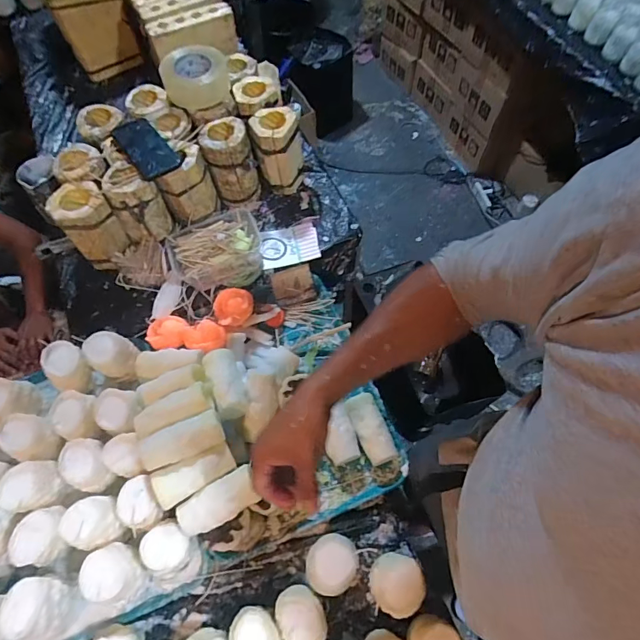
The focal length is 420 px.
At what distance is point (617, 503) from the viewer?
216 millimetres

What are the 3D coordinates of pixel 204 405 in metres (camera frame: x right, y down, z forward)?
(-0.176, 0.129, 0.634)

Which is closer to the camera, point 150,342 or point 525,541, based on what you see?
point 525,541

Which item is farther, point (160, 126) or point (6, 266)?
point (6, 266)

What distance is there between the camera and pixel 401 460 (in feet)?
2.253

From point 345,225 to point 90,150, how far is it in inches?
19.60

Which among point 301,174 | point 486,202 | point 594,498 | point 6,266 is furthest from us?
point 486,202

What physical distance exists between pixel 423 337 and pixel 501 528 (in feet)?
0.684

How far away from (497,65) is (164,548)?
186.7 centimetres

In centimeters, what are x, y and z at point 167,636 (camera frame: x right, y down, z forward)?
(-22.3, 46.1, 60.9)

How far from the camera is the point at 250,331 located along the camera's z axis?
78.6 centimetres

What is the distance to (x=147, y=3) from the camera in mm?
893

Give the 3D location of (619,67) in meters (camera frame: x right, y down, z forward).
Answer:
(0.829, -0.699, 1.156)

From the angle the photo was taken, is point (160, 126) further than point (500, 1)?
No

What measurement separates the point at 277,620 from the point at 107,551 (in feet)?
0.826

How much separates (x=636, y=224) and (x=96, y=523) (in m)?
0.700

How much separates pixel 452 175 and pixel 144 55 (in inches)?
51.80

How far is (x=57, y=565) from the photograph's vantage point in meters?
0.636

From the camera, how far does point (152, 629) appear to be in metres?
0.613

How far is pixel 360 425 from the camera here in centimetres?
69.0

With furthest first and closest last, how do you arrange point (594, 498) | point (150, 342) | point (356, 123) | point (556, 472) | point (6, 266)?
point (356, 123) → point (6, 266) → point (150, 342) → point (556, 472) → point (594, 498)

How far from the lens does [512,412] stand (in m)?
0.399

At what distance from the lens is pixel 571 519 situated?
9.61 inches
